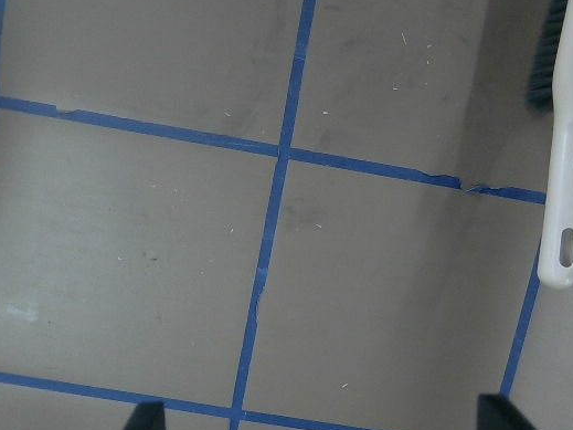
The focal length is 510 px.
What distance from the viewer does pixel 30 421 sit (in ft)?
1.49

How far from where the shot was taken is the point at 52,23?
1.335 ft

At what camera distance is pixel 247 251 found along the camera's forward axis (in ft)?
1.44

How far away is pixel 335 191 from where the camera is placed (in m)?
0.43

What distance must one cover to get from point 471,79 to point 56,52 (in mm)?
337

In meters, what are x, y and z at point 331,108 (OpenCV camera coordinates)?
(0.037, -0.087, 0.424)

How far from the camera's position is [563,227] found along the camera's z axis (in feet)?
1.19

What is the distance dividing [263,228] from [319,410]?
0.17 metres

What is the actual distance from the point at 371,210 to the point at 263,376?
0.17 meters

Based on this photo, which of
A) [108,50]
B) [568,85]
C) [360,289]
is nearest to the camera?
[568,85]

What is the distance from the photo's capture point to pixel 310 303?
44.7 cm

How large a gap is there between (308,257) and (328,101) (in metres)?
0.13

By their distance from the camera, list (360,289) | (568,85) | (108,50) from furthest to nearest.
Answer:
(360,289)
(108,50)
(568,85)

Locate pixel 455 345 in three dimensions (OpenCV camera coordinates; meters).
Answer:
(0.150, 0.116, 0.457)

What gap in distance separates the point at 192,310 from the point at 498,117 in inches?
12.03

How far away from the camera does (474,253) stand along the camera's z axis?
1.462ft

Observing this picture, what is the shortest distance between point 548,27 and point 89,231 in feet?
1.35

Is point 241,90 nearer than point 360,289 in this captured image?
Yes

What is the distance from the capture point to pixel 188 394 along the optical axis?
0.46 m

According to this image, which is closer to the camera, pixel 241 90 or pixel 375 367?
pixel 241 90

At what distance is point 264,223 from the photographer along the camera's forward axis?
0.44 metres

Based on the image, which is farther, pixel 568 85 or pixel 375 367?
pixel 375 367

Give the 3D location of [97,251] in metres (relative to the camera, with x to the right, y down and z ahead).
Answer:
(-0.161, 0.031, 0.434)
